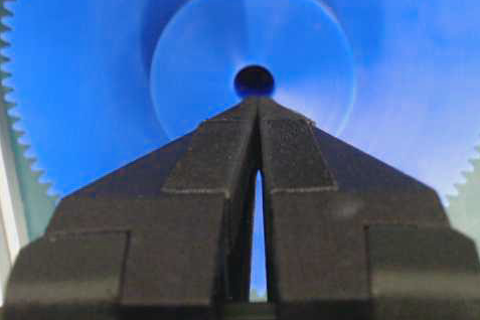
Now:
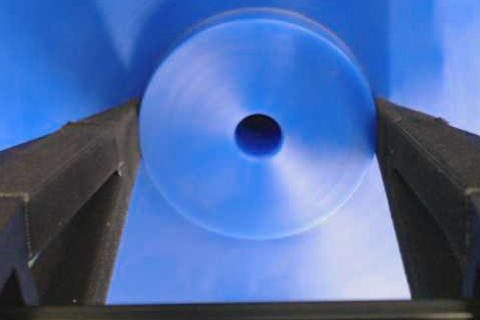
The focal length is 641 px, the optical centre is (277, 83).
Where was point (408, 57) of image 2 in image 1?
[382, 16]
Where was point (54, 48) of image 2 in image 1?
[78, 13]
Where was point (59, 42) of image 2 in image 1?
[82, 7]
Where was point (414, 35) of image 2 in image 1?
out of view
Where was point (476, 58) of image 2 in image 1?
[441, 16]
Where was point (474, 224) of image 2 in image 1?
on the gripper
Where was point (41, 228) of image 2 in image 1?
on the gripper
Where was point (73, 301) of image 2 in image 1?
on the gripper
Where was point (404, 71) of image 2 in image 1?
[379, 29]
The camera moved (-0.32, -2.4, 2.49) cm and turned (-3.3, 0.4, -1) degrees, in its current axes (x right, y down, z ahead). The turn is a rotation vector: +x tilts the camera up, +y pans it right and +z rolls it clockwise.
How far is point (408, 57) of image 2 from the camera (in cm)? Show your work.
In image 1: (382, 16)
Lens distortion: small
With the camera's turn undone = (382, 16) rotated by (3.3, -0.4, 1) degrees = (380, -20)
Disparity in y = -20 - 57 = -77 px
Pixels from centre = -20 - 83 = -103 px
Depth = (focal length * move down - pixels from centre * move ahead) / disparity = (641 * (-2.4) - (-103) * 2.49) / (-77) = (-1538.4 - (-256.47)) / (-77) = -1281.93 / (-77) = 16.6 cm
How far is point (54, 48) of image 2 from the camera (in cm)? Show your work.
In image 1: (78, 13)
Lens distortion: small
With the camera's turn undone = (78, 13) rotated by (3.3, -0.4, 1) degrees = (73, -28)
Disparity in y = -28 - 48 = -76 px
Pixels from centre = -28 - 83 = -111 px
Depth = (focal length * move down - pixels from centre * move ahead) / disparity = (641 * (-2.4) - (-111) * 2.49) / (-76) = (-1538.4 - (-276.39)) / (-76) = -1262.01 / (-76) = 16.6 cm
